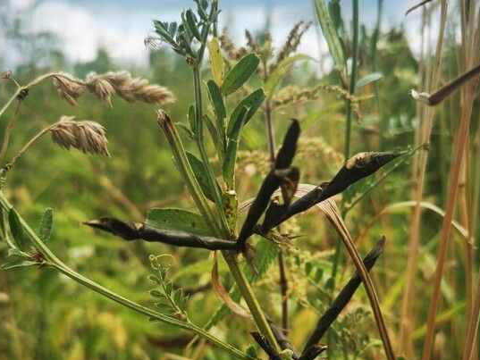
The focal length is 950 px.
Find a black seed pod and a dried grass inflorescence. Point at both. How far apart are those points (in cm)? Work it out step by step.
Black seed pod: at (161, 235), depth ≈ 26.5 cm
Dried grass inflorescence: at (112, 87), depth ≈ 30.3 cm
Difference in the image plane ≈ 5.2 cm
Depth difference = 30.3 - 26.5 = 3.8 cm
Distance = √(difference in the image plane² + depth difference²) = √(5.2² + 3.8²) = 6.4 cm
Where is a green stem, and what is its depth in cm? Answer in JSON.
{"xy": [118, 297], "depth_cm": 29.1}
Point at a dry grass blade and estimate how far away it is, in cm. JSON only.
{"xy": [374, 305], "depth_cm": 31.9}
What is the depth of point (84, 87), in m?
0.307
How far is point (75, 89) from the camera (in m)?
0.304
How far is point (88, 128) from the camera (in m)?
0.296
